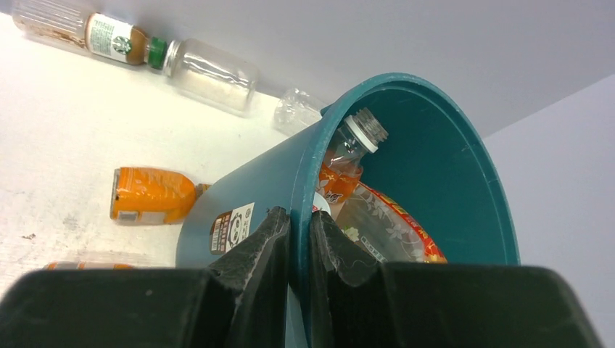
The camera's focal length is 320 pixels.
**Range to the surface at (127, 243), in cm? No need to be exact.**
38

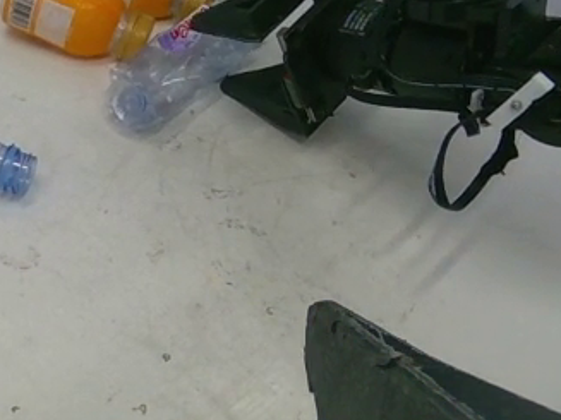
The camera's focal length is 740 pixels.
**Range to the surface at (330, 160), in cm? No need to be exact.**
59

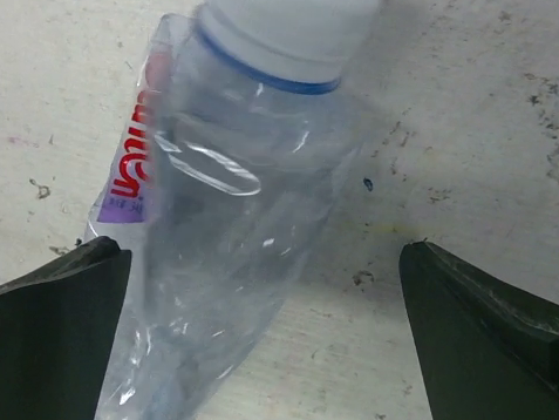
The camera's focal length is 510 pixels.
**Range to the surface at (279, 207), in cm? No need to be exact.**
14

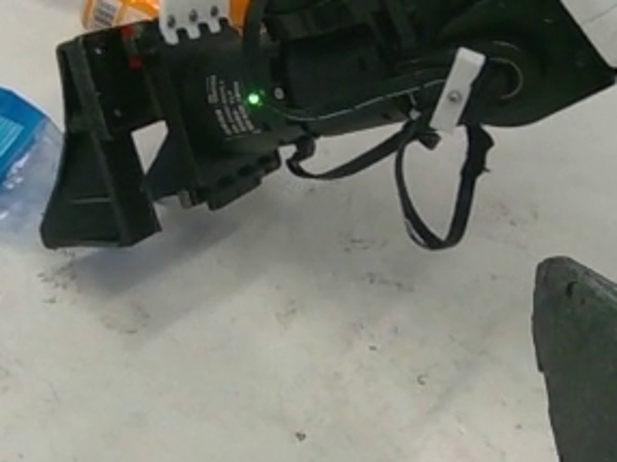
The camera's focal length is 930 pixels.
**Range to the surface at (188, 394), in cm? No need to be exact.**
48

